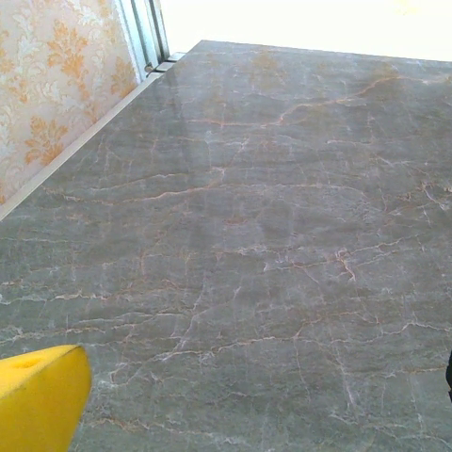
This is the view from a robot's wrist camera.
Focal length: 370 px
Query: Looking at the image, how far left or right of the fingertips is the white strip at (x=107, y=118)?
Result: left by 6 inches
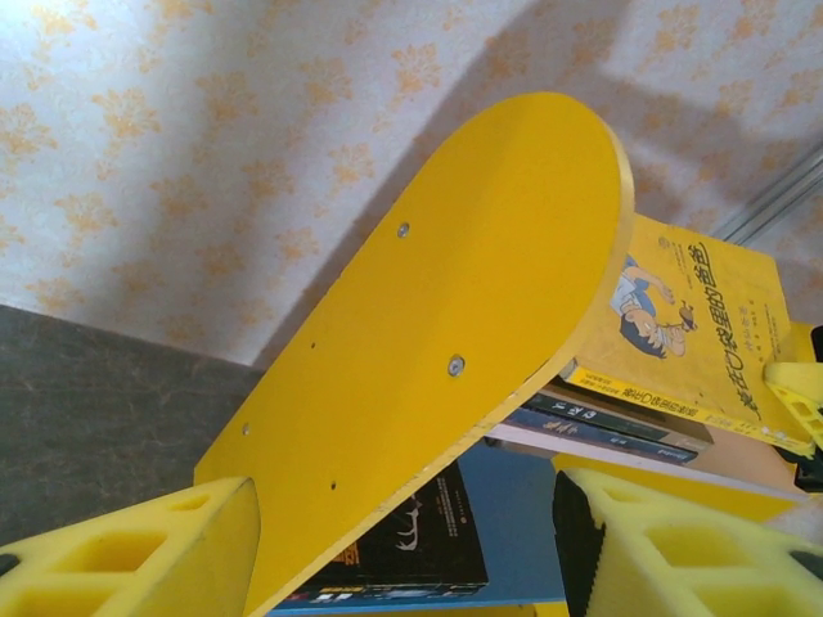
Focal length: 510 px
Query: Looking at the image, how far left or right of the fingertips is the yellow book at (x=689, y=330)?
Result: right by 7 inches
